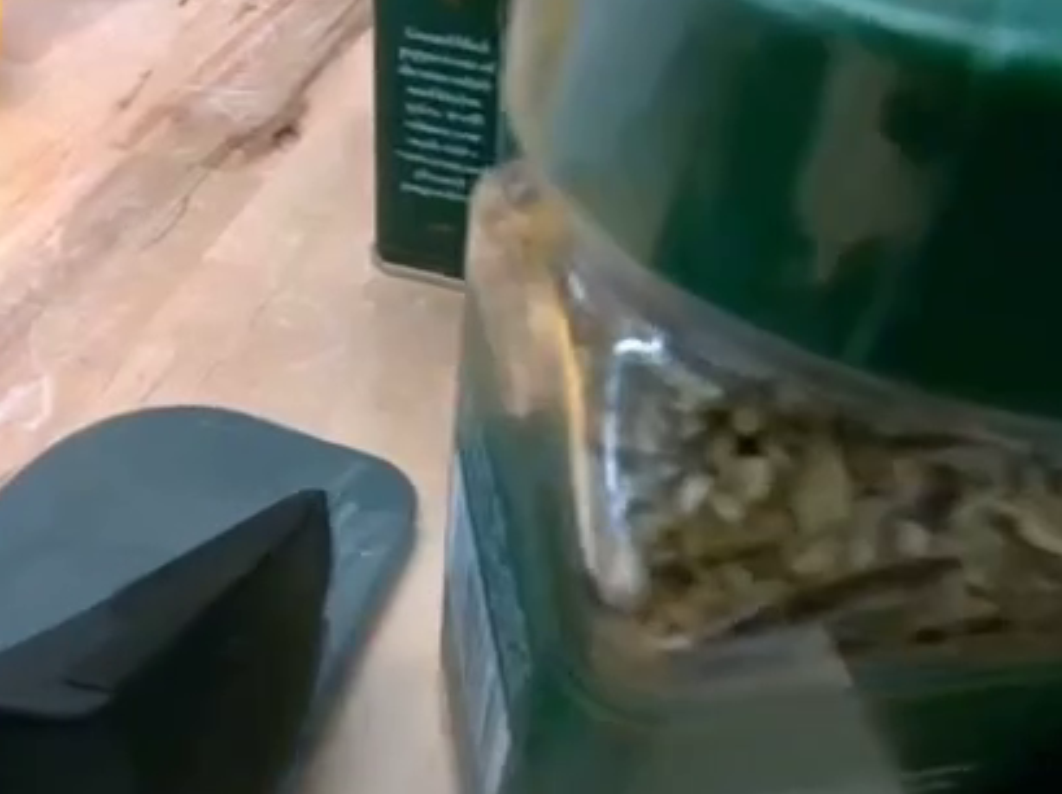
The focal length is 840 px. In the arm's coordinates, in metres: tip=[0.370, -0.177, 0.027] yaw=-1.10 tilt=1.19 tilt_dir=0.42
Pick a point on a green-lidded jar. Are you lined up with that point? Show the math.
Green-lidded jar: at (876, 460)
Spot straight below the gripper: (510, 672)
Gap right in the image ≈ 0.011 m
Gap up in the image ≈ -0.032 m (measured in the arm's xy plane; from this camera angle, the point appears above the landing spot)
Image right, in the arm's axes = (cos(yaw), sin(yaw)) = (cos(-1.10), sin(-1.10)) = (0.454, -0.891)
Image up, in the arm's axes = (-sin(yaw), cos(yaw)) = (0.891, 0.454)
Move = gap right × image right + gap up × image up = 0.011 × (0.454, -0.891) + (-0.032) × (0.891, 0.454) = (-0.024, -0.024) m
Target = tip + move = (0.370, -0.177) + (-0.024, -0.024) = (0.346, -0.201) m
Length of the move = √((-0.024)² + (-0.024)²) = 0.034 m
Lined up (within 0.02 m)? 0.034 ≥ 0.02, so no
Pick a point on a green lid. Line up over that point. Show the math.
Green lid: at (928, 138)
Spot straight below the gripper: (510, 672)
Gap right in the image ≈ 0.007 m
Gap up in the image ≈ -0.026 m (measured in the arm's xy plane; from this camera angle, the point appears above the landing spot)
Image right, in the arm's axes = (cos(yaw), sin(yaw)) = (cos(-1.10), sin(-1.10)) = (0.454, -0.891)
Image up, in the arm's axes = (-sin(yaw), cos(yaw)) = (0.891, 0.454)
Move = gap right × image right + gap up × image up = 0.007 × (0.454, -0.891) + (-0.026) × (0.891, 0.454) = (-0.020, -0.018) m
Target = tip + move = (0.370, -0.177) + (-0.020, -0.018) = (0.350, -0.195) m
Length of the move = √((-0.020)² + (-0.018)²) = 0.027 m
Lined up to begin with (within 0.02 m)? 0.027 ≥ 0.02, so no
